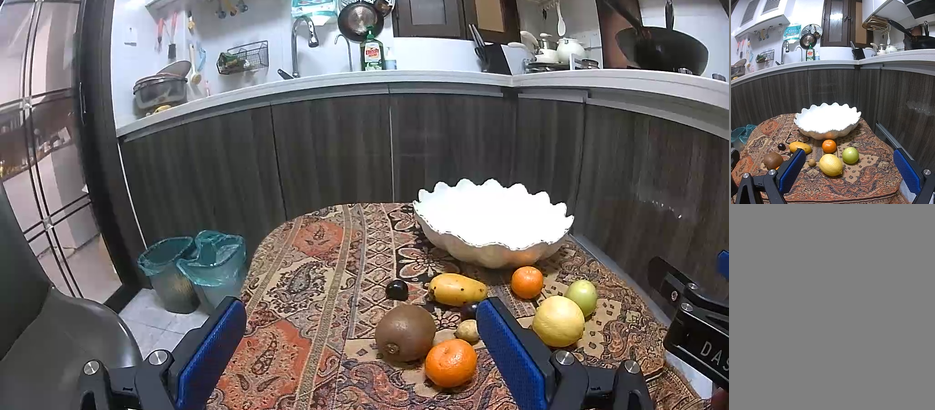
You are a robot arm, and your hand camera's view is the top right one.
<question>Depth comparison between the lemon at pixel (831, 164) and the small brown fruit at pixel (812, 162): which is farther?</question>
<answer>The small brown fruit.</answer>
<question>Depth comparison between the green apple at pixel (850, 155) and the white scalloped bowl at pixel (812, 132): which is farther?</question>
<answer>The white scalloped bowl.</answer>
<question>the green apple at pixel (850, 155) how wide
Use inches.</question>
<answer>1.8 inches.</answer>
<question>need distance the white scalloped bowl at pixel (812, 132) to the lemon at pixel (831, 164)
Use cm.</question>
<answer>13.5 centimetres.</answer>
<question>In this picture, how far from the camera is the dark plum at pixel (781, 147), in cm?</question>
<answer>31.2 centimetres.</answer>
